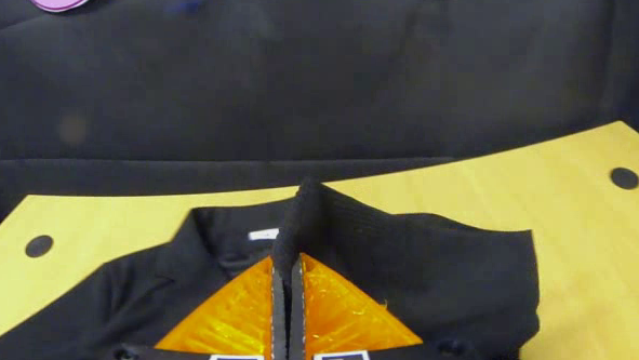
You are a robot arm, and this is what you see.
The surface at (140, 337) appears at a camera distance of 26 cm.
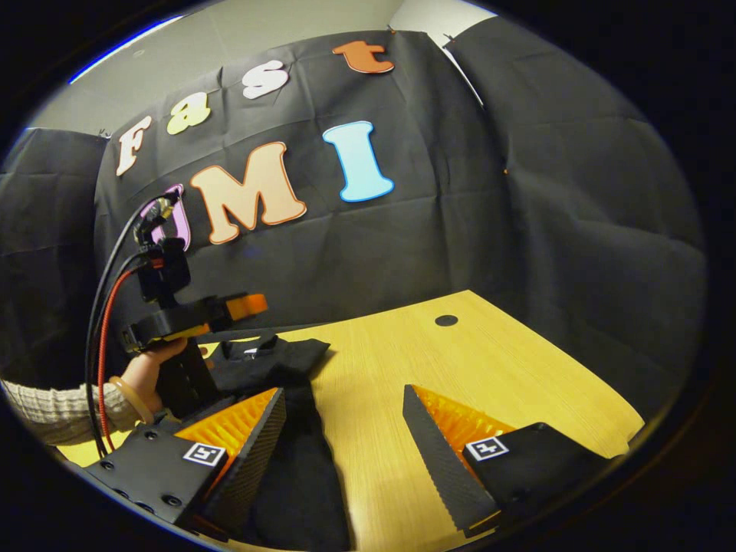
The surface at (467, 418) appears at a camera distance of 10 cm.
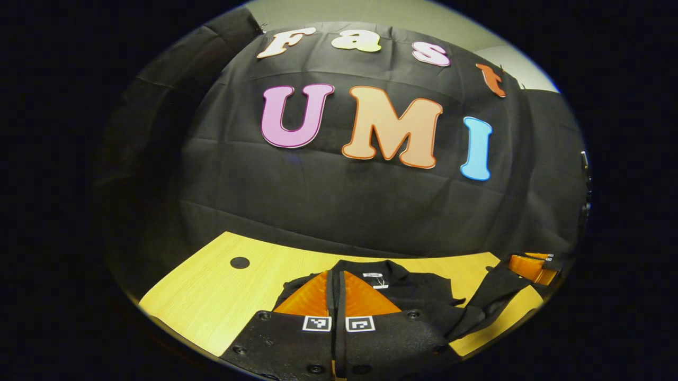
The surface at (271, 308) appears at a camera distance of 22 cm.
